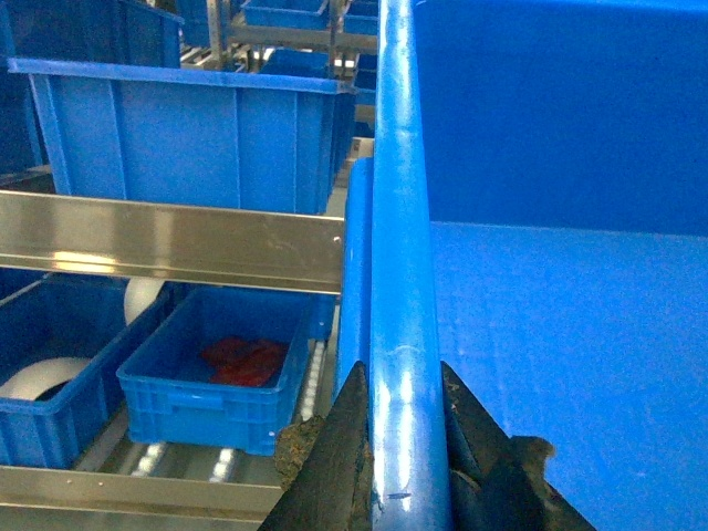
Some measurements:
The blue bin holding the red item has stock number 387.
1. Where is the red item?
In a blue bin on the lower shelf
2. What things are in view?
Blue bins, metal shelves, red item, white rounded objects, dark gripper fingers
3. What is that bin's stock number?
387
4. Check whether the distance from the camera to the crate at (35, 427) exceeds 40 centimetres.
yep
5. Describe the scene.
Blue plastic bins sit on metal shelving, some with items inside them. A large blue surface fills the right side of the view, with its bright rim running down the middle. Dark gripper fingers reach in from the bottom edge.
